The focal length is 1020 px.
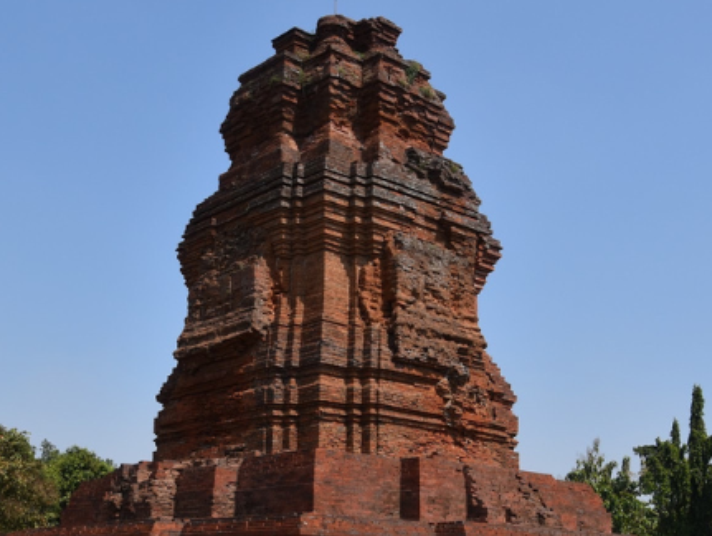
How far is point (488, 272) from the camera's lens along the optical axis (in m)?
22.9

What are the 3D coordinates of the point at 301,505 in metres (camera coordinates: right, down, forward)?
(-0.82, 3.56, 15.16)

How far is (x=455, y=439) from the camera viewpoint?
18804 mm

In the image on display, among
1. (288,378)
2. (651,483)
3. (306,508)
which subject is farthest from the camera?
(651,483)

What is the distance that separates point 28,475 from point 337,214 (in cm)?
2122

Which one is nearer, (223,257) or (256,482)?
(256,482)

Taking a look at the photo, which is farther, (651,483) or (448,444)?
(651,483)

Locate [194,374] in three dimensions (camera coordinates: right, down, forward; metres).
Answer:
(-3.17, 2.09, 19.76)

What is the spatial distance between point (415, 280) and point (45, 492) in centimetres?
2233

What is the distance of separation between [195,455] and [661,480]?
1443 inches

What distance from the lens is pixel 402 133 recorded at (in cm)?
2118

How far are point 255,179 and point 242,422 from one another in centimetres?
493

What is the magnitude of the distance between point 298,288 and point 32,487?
2042cm

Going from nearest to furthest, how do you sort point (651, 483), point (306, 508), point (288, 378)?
point (306, 508) < point (288, 378) < point (651, 483)

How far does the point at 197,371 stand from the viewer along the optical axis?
19732 millimetres

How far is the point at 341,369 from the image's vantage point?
1776cm

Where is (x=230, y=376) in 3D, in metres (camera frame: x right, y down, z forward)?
(-2.34, 2.02, 18.87)

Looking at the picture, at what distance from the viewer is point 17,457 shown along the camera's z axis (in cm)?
3526

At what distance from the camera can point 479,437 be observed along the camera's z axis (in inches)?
764

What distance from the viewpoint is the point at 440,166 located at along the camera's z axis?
825 inches

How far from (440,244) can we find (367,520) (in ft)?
24.8

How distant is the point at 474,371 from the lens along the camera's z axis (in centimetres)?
1990
